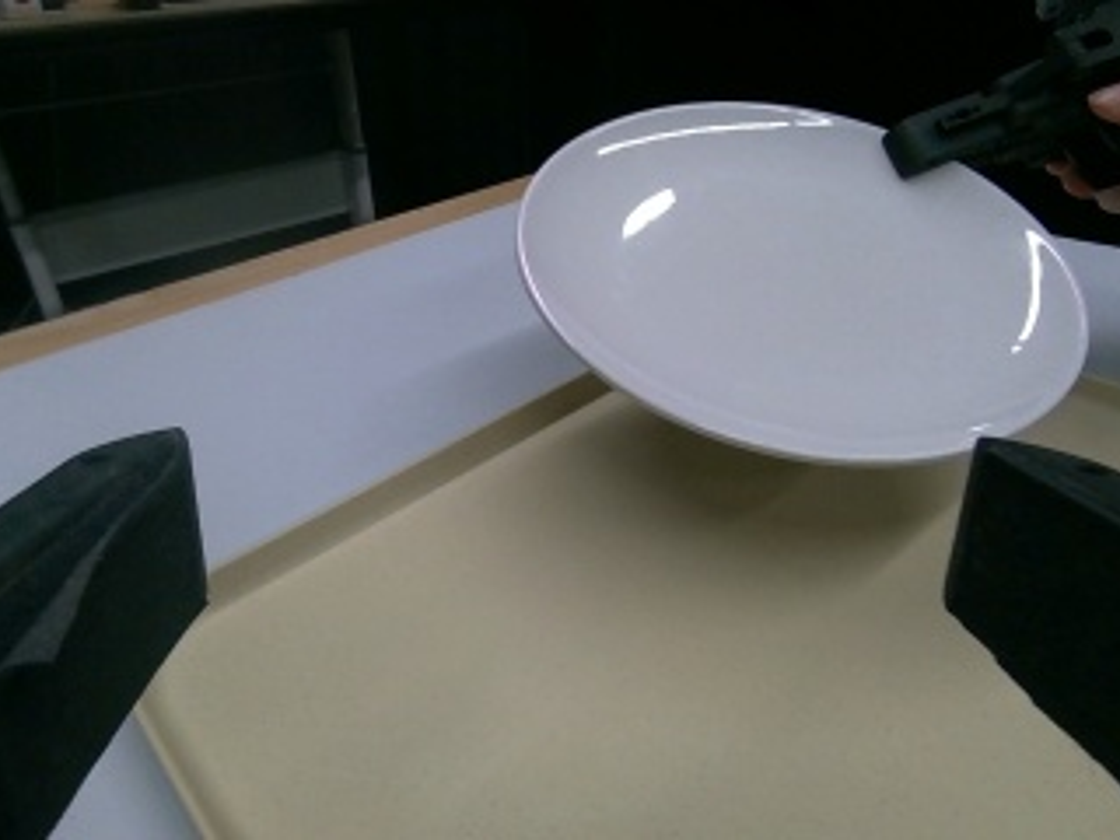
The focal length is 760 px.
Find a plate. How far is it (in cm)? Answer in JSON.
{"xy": [806, 278], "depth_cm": 30.5}
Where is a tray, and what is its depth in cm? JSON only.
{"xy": [666, 684], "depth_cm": 22.6}
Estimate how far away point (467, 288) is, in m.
0.47
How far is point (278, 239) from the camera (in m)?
1.89
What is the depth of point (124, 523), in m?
0.07
